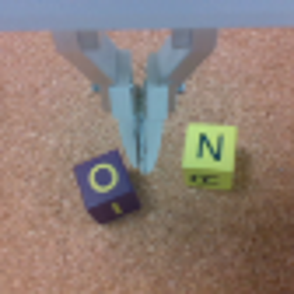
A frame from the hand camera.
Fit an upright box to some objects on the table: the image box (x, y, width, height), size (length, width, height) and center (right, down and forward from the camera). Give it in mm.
purple letter cube: [74, 150, 66, 74]; [38, 35, 34]; [-28, 31, 268] mm
yellow letter cube: [182, 122, 56, 67]; [40, 38, 34]; [44, 8, 268] mm

